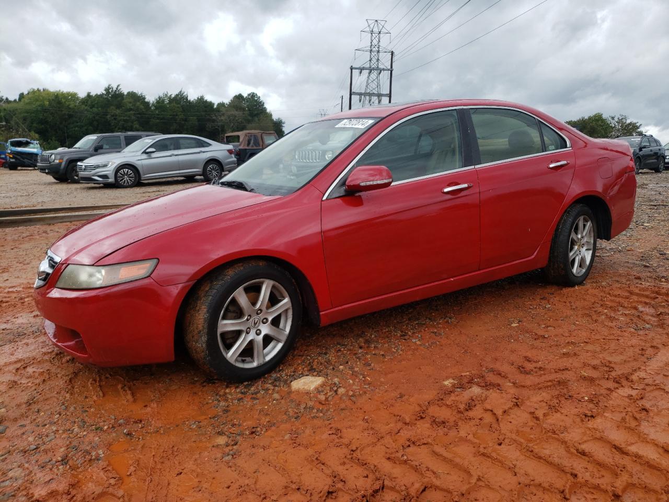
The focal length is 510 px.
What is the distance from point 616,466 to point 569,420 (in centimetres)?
36

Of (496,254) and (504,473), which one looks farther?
(496,254)

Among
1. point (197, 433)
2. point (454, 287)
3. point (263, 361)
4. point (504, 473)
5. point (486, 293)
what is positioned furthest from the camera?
point (486, 293)

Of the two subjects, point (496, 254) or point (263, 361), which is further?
point (496, 254)

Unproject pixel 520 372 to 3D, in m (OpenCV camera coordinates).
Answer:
(1.12, 0.73, 3.08)

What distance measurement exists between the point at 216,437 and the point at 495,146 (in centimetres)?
289

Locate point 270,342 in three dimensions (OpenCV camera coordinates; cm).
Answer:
(-40, 56, 315)

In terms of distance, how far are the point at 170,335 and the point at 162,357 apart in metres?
0.15

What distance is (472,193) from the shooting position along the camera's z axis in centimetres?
368

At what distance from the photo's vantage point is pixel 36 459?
7.82 ft

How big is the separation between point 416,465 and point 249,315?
125 cm

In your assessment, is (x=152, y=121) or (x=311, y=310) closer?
(x=311, y=310)

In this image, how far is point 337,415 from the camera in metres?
2.71

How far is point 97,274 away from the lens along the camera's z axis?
272 centimetres

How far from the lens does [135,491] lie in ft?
7.17

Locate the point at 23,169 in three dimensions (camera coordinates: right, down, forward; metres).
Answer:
(-18.63, -4.91, 30.55)

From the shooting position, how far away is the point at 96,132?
248 ft

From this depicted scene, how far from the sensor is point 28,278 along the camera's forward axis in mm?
5285

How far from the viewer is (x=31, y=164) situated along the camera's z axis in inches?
1118

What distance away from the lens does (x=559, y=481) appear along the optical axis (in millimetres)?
2143

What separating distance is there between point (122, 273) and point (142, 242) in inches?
7.8

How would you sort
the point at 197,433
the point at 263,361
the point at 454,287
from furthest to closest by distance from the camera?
the point at 454,287
the point at 263,361
the point at 197,433

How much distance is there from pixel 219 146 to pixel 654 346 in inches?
581
